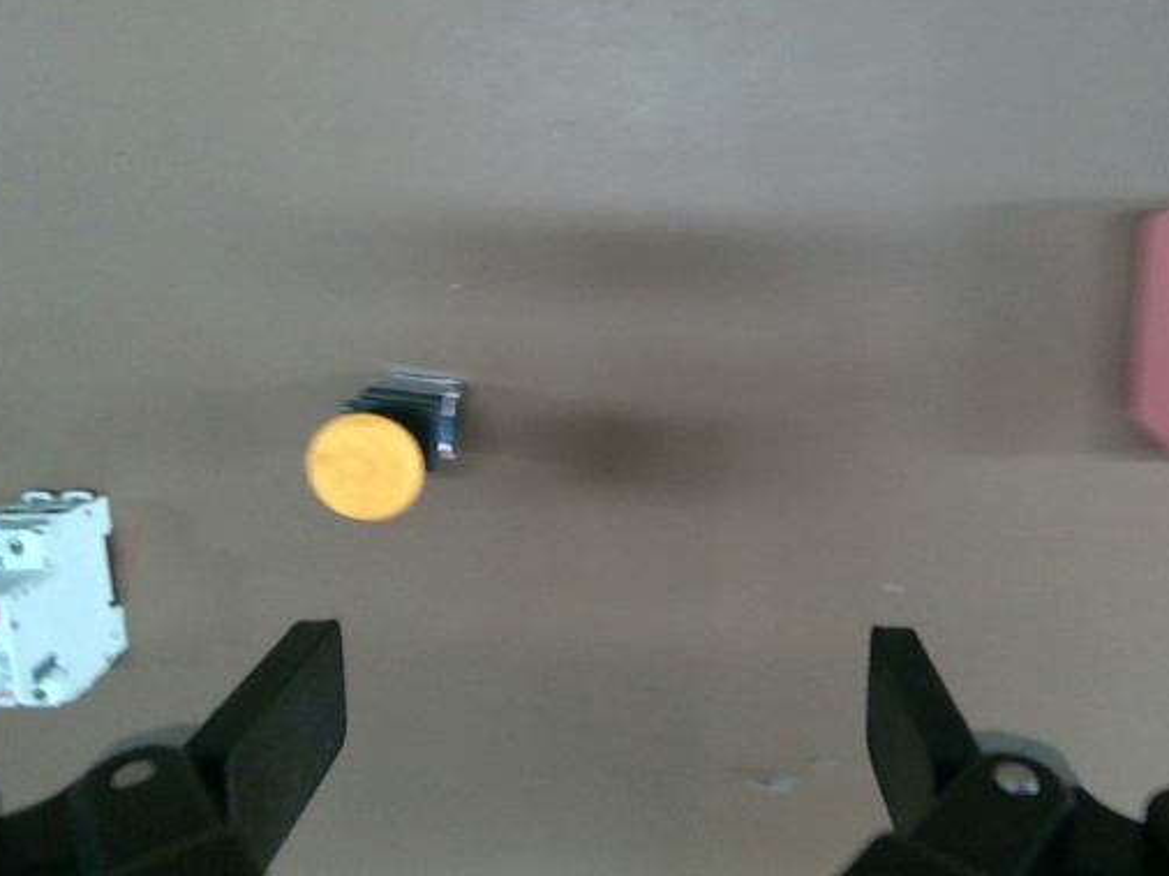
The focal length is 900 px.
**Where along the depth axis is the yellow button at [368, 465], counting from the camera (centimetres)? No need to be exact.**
approximately 31 cm

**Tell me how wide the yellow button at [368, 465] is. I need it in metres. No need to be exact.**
approximately 0.04 m

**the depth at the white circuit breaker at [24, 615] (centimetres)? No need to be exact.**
approximately 34 cm

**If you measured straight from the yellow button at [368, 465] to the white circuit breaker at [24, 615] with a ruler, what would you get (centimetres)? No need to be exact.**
approximately 16 cm

